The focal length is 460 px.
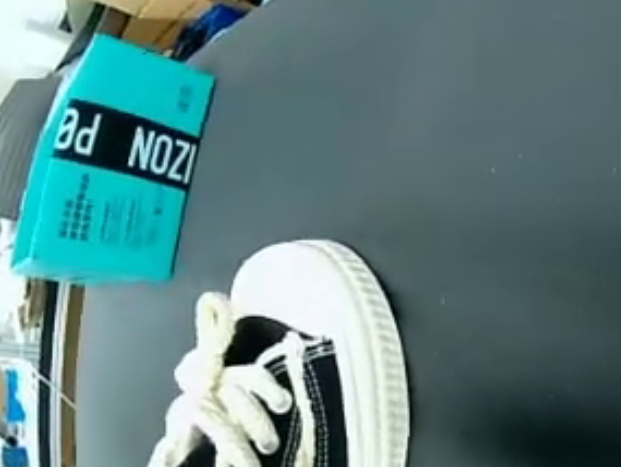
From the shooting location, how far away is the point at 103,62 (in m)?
0.392

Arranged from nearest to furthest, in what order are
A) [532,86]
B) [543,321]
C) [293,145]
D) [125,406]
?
[543,321]
[532,86]
[293,145]
[125,406]

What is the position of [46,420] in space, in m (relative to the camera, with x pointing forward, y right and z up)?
(1.146, -0.827, -0.504)

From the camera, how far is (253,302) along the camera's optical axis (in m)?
0.230

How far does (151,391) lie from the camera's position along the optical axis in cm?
42.2

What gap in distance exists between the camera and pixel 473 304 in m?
0.196

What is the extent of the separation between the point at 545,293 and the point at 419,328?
66 mm

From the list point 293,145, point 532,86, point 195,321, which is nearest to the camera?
point 532,86

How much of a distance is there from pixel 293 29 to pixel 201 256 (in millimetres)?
216

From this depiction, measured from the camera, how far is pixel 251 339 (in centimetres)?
21.5

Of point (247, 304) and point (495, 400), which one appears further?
point (247, 304)

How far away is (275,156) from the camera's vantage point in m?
0.347

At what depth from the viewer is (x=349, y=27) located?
32.6cm

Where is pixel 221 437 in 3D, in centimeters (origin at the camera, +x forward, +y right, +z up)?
(17.5, -3.9, -8.2)

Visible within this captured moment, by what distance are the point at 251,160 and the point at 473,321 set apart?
238 millimetres

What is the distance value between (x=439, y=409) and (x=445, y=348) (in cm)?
2.9

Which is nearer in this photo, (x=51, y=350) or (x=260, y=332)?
(x=260, y=332)

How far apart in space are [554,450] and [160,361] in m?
0.368

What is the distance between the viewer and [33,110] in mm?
2090

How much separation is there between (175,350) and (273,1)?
360 mm

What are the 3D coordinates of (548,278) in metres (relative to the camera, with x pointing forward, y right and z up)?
(0.173, 0.099, -0.016)

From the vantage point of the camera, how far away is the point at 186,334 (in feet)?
1.271

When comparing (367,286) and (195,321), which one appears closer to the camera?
(367,286)
